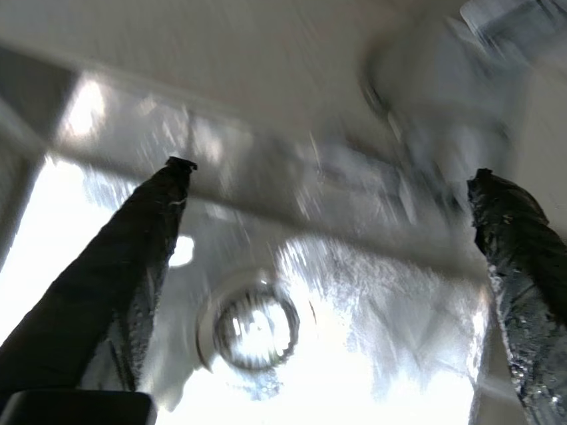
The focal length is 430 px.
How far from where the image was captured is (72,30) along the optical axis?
20.4cm

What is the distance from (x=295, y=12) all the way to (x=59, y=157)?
10.17 inches

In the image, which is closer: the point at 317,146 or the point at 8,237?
the point at 317,146

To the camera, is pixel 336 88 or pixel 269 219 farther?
pixel 269 219

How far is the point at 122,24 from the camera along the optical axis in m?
0.21

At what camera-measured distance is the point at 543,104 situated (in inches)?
9.27

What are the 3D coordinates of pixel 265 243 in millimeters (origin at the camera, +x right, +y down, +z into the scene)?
(-17, 29, 410)

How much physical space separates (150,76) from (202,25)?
0.04 meters

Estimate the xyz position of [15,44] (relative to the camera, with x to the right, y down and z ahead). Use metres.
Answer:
(-0.123, -0.078, 0.200)

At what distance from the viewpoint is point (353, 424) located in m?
0.41

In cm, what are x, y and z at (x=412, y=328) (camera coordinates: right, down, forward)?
(12.8, 11.5, 42.9)

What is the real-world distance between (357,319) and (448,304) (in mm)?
97

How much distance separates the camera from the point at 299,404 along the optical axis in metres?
0.40

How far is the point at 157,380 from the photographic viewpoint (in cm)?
38.6

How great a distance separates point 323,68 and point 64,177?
0.27 metres

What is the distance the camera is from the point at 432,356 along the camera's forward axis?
0.43 meters

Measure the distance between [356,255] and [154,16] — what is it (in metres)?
0.29

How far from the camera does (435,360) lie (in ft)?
1.41

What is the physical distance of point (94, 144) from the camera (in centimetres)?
38.1

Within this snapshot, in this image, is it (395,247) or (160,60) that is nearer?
(160,60)

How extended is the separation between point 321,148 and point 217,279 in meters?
0.22
